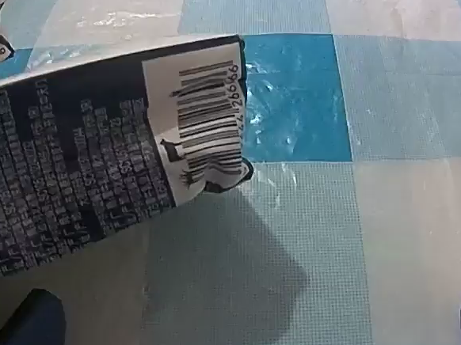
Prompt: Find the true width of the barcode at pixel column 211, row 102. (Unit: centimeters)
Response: 1.4 cm

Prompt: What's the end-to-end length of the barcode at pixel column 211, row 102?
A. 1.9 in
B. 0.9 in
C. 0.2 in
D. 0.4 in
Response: B. 0.9 in

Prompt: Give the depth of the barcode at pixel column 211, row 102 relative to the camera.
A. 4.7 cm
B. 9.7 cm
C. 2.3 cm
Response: B. 9.7 cm

